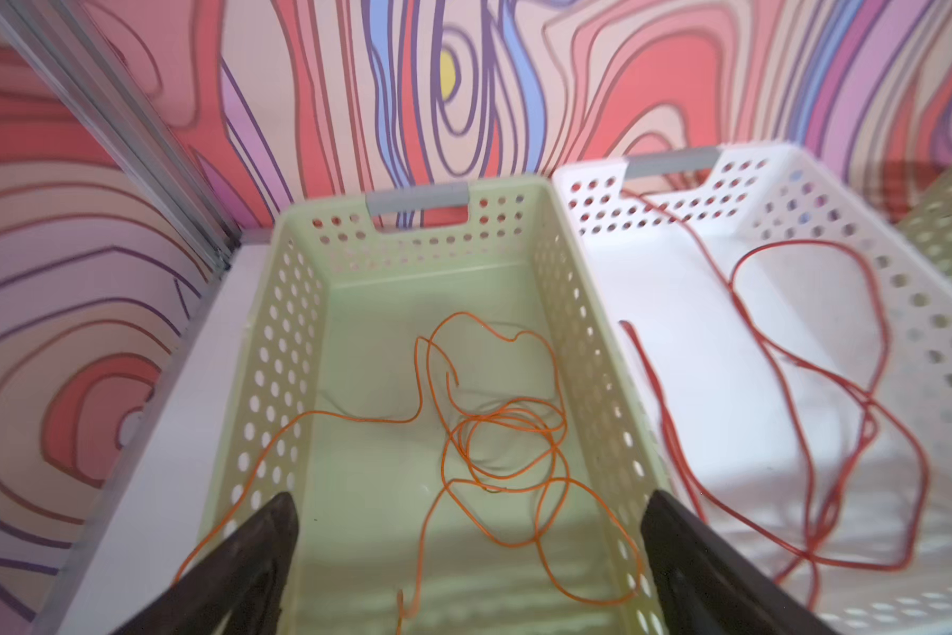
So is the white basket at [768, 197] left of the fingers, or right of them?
right

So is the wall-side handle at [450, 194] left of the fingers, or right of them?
left

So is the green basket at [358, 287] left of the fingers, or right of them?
left

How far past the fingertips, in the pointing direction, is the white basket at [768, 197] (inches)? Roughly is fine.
10

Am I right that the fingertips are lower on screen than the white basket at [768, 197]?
Yes

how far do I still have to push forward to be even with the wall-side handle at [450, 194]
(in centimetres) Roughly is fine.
22

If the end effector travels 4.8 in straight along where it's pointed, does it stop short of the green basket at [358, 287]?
Yes

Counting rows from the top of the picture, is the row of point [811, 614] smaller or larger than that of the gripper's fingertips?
Larger

